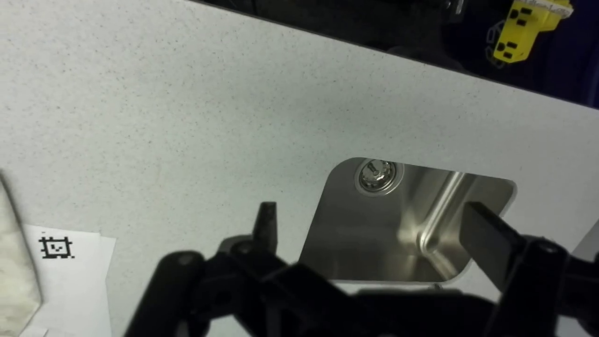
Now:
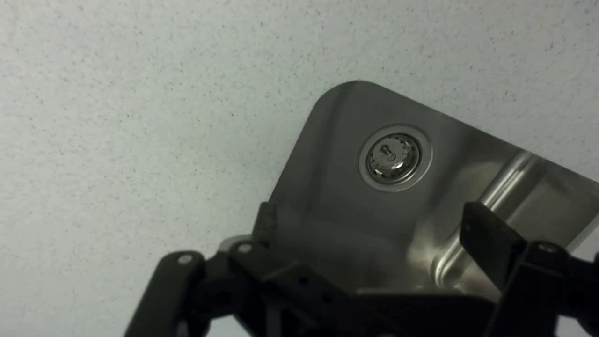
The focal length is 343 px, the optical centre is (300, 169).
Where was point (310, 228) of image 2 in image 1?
[327, 231]
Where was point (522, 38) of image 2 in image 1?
[440, 117]
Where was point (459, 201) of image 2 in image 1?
[428, 192]
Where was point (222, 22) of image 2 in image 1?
[271, 146]
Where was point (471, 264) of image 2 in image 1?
[446, 233]
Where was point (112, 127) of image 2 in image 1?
[212, 211]
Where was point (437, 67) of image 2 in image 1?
[395, 141]
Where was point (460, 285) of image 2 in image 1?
[437, 250]
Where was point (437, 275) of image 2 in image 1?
[421, 245]
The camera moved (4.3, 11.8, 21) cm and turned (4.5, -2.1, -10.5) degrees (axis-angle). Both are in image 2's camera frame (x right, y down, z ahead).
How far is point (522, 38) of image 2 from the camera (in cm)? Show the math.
In image 1: (440, 117)
Lens distortion: small
Without the rotation = (440, 117) rotated by (-4.5, 2.1, 10.5) degrees = (459, 171)
Parallax in y = 171 - 38 = 133 px
Pixels from centre = 171 - 169 = 2 px
Depth = (focal length * move down - pixels from centre * move ahead) / parallax = (343 * 11.8 - 2 * 21) / 133 = (4047.4 - 42) / 133 = 4005.4 / 133 = 30.1 cm
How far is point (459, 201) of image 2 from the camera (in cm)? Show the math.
In image 1: (428, 192)
Lens distortion: small
Without the rotation = (428, 192) rotated by (-4.5, 2.1, 10.5) degrees = (435, 244)
Parallax in y = 244 - 201 = 43 px
Pixels from centre = 244 - 169 = 75 px
Depth = (focal length * move down - pixels from centre * move ahead) / parallax = (343 * 11.8 - 75 * 21) / 43 = (4047.4 - 1575) / 43 = 2472.4 / 43 = 57.5 cm
